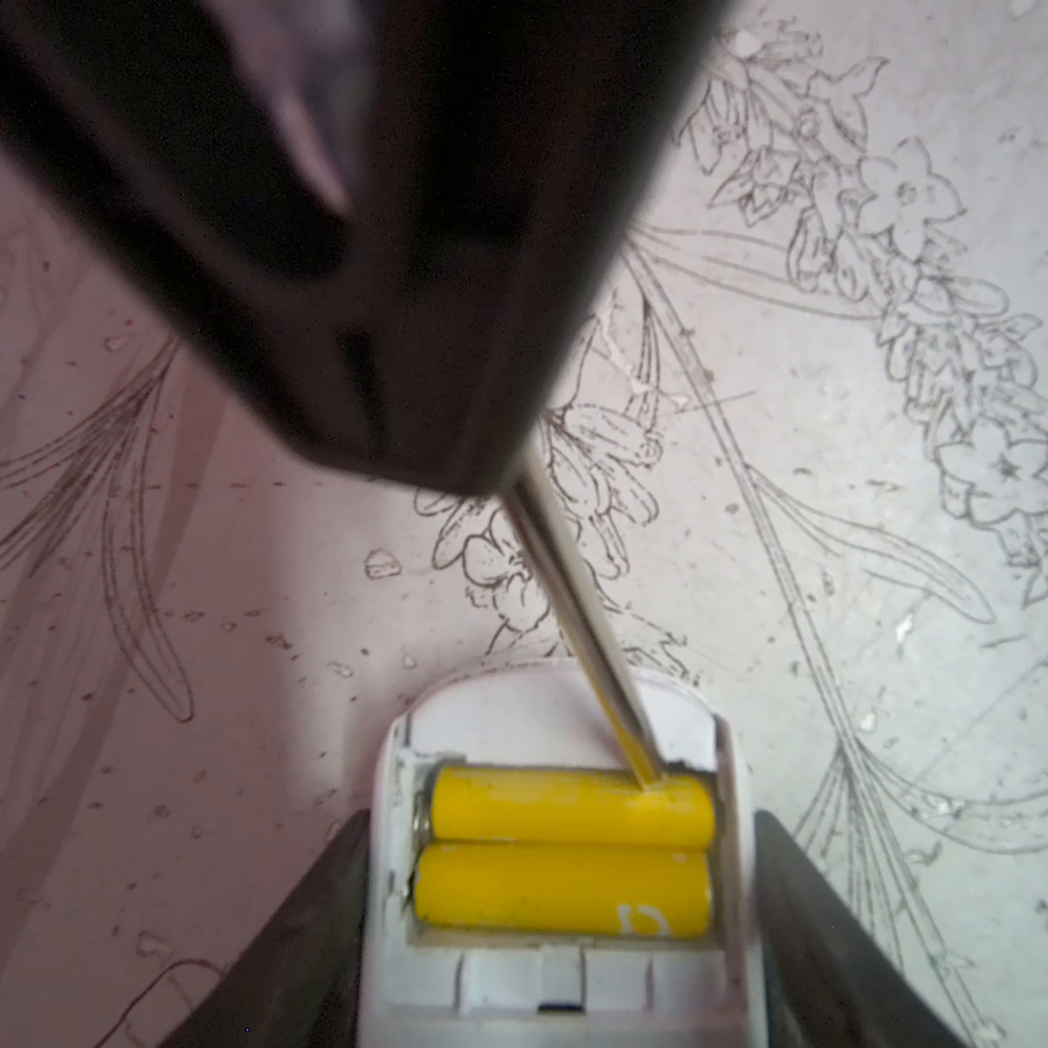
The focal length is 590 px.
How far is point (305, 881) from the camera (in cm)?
7.6
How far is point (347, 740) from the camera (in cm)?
10.4
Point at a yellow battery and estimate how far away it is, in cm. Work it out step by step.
Position in the image: (572, 889)
Edge pixels: (415, 883), (712, 895)
Size in the image = √((712 - 415)² + (895 - 883)²) = 297 px
True size ≈ 4.0 cm
Depth = focal length · true size / size in the image = 590 · 4.0 / 297 = 7.9 cm
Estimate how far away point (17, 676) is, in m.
0.11
